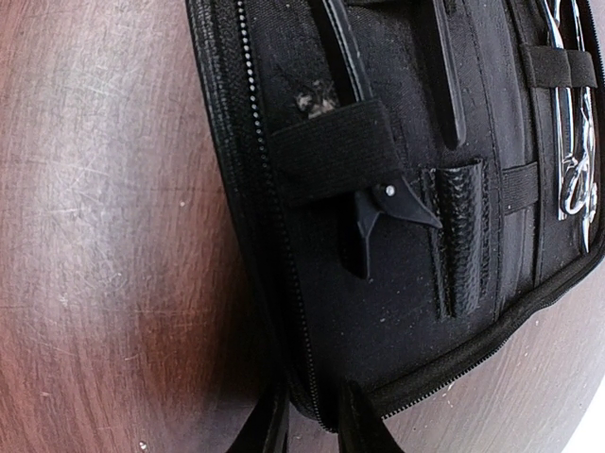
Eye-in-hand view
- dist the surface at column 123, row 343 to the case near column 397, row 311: 83 millimeters
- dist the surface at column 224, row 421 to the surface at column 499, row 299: 117 millimeters
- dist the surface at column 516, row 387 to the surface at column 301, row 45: 224 millimeters
